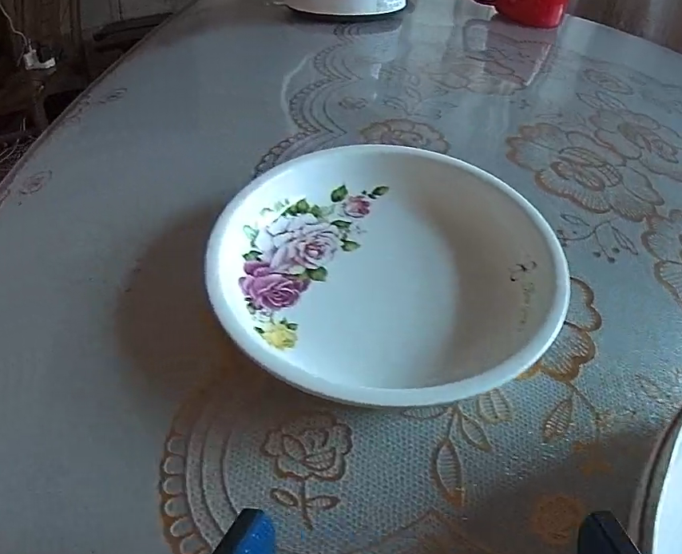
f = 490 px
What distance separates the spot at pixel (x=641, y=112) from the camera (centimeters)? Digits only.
39.6
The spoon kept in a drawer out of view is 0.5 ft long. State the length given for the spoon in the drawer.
0.5 ft
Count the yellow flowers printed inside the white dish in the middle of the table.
One yellow flower
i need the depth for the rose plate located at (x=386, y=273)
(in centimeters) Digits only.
22.3
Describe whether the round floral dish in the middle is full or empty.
The floral dish is empty.
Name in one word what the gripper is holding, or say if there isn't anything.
Nothing
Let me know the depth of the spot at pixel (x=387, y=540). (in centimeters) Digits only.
14.6
